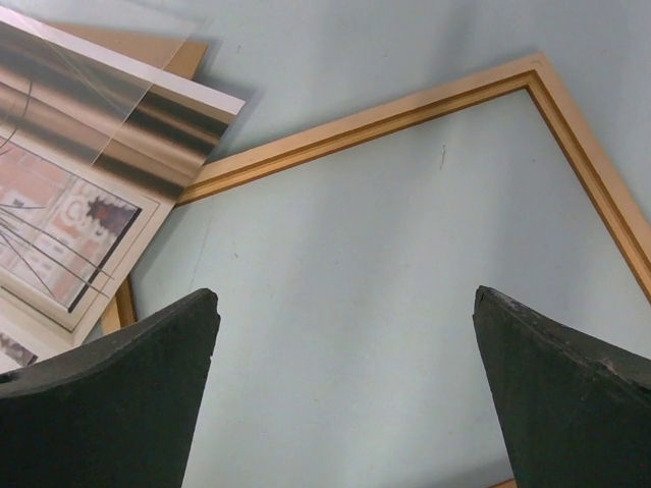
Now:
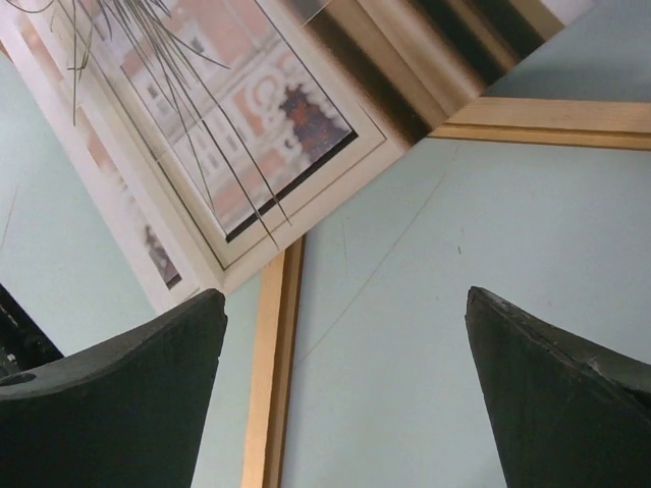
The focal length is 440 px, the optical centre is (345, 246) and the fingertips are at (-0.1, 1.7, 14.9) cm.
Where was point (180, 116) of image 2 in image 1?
[14, 249]
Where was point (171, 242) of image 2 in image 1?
[24, 335]
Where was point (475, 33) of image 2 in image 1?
[191, 133]
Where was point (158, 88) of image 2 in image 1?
out of view
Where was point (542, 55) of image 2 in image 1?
[231, 133]
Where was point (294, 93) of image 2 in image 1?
[95, 203]
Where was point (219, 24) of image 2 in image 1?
[31, 185]
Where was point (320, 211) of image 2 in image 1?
[131, 261]
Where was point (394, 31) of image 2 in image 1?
[147, 148]
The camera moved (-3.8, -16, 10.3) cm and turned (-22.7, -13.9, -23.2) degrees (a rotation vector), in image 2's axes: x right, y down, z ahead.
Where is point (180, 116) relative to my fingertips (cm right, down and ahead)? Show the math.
Match in image 1: (14, 249)
Lens distortion: small
Without the rotation = (14, 249) rotated by (22.7, 13.9, 23.2) degrees = (185, -32)
Parallax in y = -32 − 116 = -148 px
Pixels from centre = -32 − 246 = -278 px
Depth = (focal length × move down − pixels from centre × move ahead) ÷ parallax = (440 × (-16) − (-278) × 10.3) ÷ (-148) = (-7040 − (-2863.4)) ÷ (-148) = -4176.6 ÷ (-148) = 28.2 cm
Right of the camera = (x − centre x) × depth ÷ focal length = (180 − 345) × 28.2 ÷ 440 = -10.6 cm
Down from the camera = (y − centre y) × depth ÷ focal length = (116 − 246) × 28.2 ÷ 440 = -8.3 cm
Offset = (right, down, depth) − fingertips = (-10.6, -8.3, 28.2) − (-0.1, 1.7, 14.9) = (-10.5, -10.0, 13.3) cm
If I closed now, would that point be between the fingertips? no
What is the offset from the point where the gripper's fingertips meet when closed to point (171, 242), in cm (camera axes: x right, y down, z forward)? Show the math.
Match in image 1: (24, 335)
Lens distortion: small
Without the rotation = (24, 335) rotated by (22.7, 13.9, 23.2) degrees = (178, 59)
Parallax in y = 59 − 242 = -183 px
Pixels from centre = 59 − 246 = -187 px
Depth = (focal length × move down − pixels from centre × move ahead) ÷ parallax = (440 × (-16) − (-187) × 10.3) ÷ (-183) = (-7040 − (-1926.1)) ÷ (-183) = -5113.9 ÷ (-183) = 27.9 cm
Right of the camera = (x − centre x) × depth ÷ focal length = (171 − 345) × 27.9 ÷ 440 = -11.0 cm
Down from the camera = (y − centre y) × depth ÷ focal length = (242 − 246) × 27.9 ÷ 440 = -0.3 cm
Offset = (right, down, depth) − fingertips = (-11.0, -0.3, 27.9) − (-0.1, 1.7, 14.9) = (-10.9, -2.0, 13.0) cm
If I closed now, would that point be between the fingertips? no
